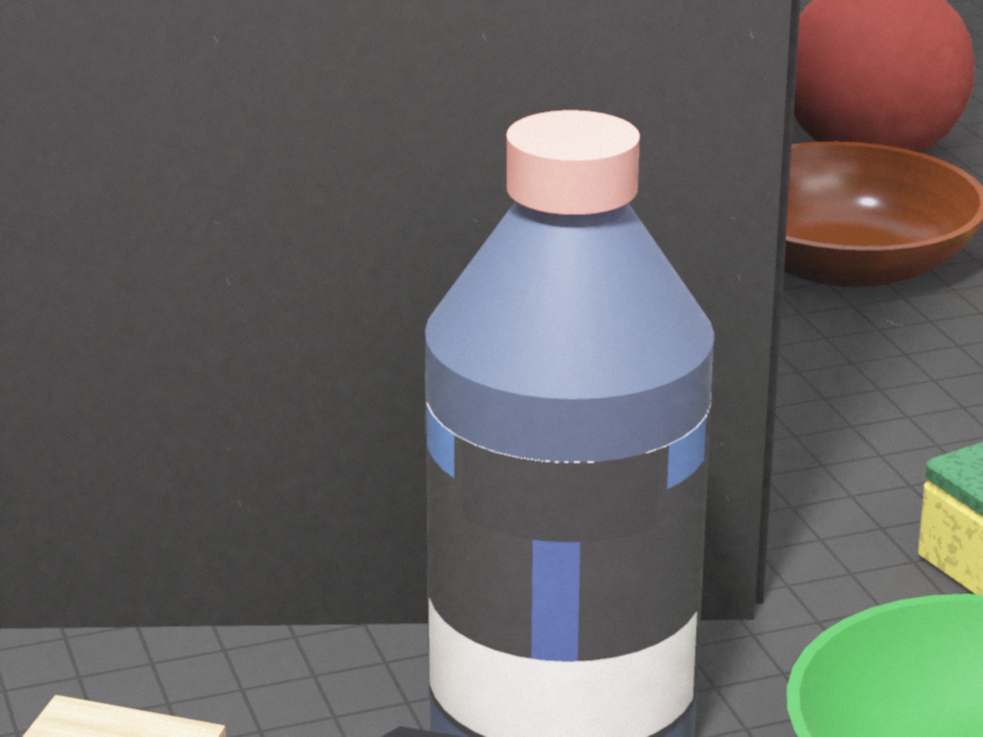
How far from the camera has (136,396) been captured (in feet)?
2.126

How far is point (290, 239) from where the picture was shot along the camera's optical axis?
2.063ft

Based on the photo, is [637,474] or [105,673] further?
[105,673]

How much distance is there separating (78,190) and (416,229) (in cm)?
8.5

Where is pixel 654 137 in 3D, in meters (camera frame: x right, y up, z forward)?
(0.040, 0.057, 0.619)

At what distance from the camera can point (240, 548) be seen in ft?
2.198

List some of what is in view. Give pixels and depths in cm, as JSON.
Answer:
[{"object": "bowl", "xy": [875, 213], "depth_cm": 91.6}]

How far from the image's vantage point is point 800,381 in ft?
2.660

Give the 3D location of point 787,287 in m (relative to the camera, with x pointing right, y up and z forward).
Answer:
(0.104, 0.029, 0.874)

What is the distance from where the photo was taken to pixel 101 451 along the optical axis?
25.80 inches

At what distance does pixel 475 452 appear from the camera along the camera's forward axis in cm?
57.2

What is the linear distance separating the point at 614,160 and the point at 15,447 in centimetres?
19.4

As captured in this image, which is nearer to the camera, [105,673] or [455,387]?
[455,387]

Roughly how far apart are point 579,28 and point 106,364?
0.495 feet

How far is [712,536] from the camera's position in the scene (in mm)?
672

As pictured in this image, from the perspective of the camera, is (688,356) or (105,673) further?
(105,673)

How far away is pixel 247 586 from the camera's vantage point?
2.217 ft

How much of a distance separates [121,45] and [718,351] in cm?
17.2
